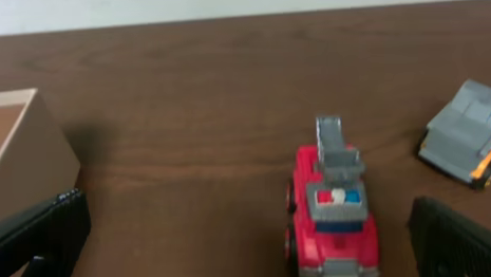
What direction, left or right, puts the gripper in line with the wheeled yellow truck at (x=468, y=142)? Easy: right.
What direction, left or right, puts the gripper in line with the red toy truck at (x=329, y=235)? Easy: right.
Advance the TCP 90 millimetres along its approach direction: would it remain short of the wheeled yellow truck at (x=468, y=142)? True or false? true
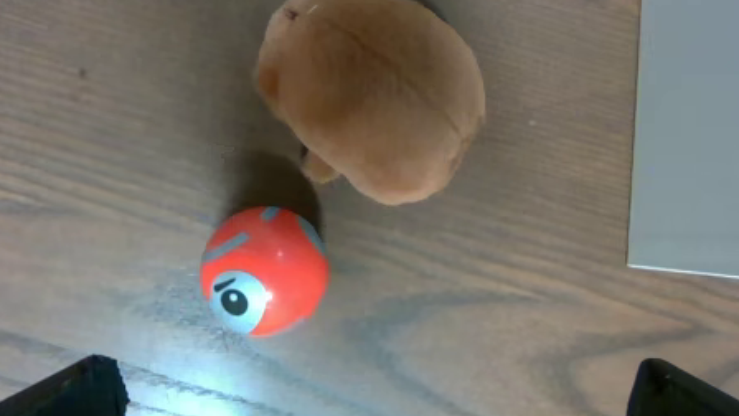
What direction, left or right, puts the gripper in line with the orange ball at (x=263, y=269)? Easy: left.
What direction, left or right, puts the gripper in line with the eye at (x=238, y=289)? Easy: left.
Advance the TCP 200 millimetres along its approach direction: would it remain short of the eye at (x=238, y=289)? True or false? false
